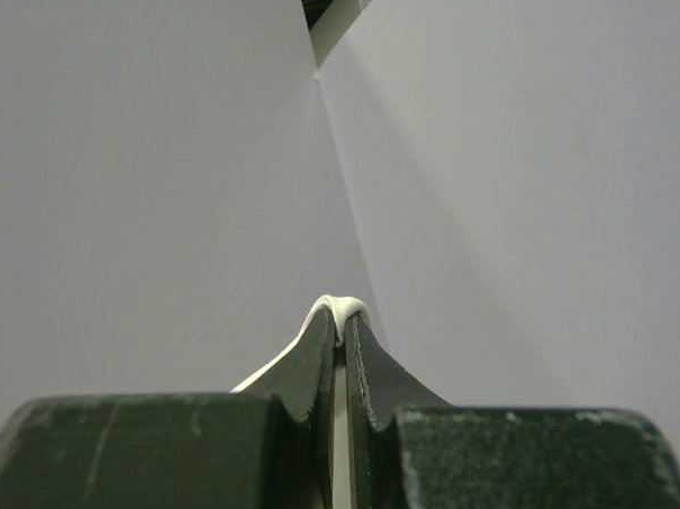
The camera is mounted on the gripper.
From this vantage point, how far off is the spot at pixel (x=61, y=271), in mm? Approximately 572 mm
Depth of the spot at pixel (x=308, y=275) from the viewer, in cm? Approximately 80.0 cm
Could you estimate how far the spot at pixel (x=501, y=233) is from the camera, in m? Approximately 0.548 m
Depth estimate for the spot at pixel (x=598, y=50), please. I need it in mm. Approximately 401 mm
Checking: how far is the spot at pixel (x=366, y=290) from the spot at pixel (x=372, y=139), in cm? Approximately 29.5 cm
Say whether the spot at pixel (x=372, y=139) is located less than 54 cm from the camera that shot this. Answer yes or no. No
